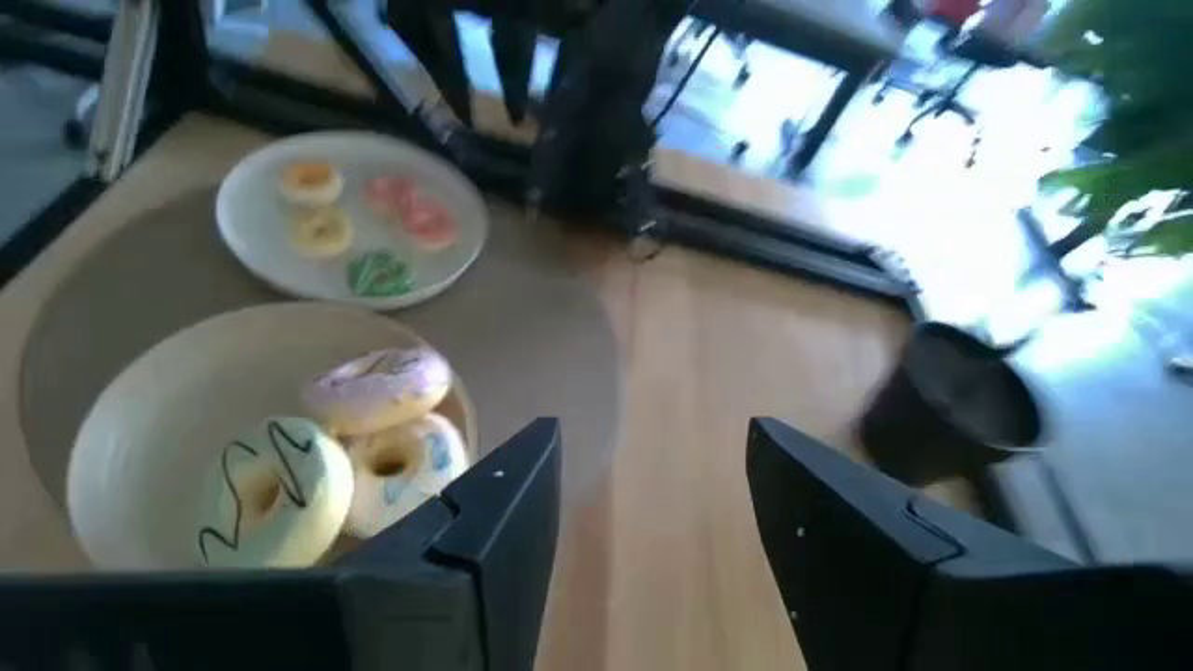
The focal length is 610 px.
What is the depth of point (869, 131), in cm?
318.7
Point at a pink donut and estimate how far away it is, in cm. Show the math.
Location: (386, 388)
Endpoints: (311, 412), (448, 367)
Span in the image = sqrt((448 - 311)**2 + (412 - 367)**2) = 144 px
Real span ~ 7.7 cm
Distance = focal length * real span / span in the image = 610 * 7.7 / 144 = 32.6 cm
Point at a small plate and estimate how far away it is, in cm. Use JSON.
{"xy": [254, 213], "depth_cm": 45.7}
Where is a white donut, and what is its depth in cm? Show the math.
Location: (274, 502)
Endpoints: (204, 492), (351, 492)
Span in the image = 351 - 204 = 147 px
Real span ~ 7.6 cm
Distance = focal length * real span / span in the image = 610 * 7.6 / 147 = 31.5 cm
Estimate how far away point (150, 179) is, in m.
0.460
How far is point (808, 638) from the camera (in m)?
0.083
